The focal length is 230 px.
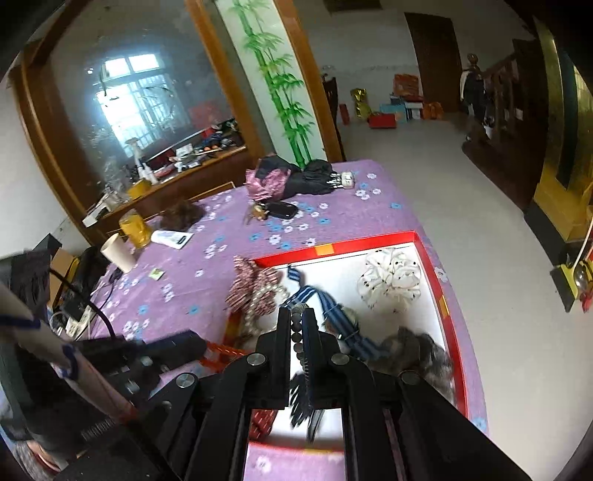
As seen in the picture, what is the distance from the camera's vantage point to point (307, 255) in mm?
341

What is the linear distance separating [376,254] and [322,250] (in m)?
0.086

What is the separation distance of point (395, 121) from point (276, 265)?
3.516m

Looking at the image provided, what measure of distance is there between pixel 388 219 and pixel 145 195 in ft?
3.010

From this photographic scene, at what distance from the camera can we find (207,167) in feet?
2.436

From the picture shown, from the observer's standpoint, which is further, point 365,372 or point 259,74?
point 259,74

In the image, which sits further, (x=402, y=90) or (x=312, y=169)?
(x=402, y=90)

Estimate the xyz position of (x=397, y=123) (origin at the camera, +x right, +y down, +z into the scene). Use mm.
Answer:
(1663, -2091, 2876)

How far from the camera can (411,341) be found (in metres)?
0.161

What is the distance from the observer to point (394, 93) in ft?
9.519

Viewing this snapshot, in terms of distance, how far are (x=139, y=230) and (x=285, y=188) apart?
0.455 meters

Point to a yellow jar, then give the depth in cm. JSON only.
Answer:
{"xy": [135, 228], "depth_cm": 55.6}

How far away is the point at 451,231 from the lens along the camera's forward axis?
3.994 feet

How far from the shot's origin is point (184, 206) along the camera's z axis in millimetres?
562

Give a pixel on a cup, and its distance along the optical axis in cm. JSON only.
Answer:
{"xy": [119, 252], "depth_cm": 49.4}

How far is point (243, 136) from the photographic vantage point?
67.8cm

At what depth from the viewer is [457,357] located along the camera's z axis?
0.530ft

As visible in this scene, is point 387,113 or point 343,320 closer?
point 343,320

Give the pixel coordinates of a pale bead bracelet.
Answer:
(297, 326)

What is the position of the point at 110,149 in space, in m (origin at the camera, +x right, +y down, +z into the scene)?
(-1.004, -0.583, 0.845)
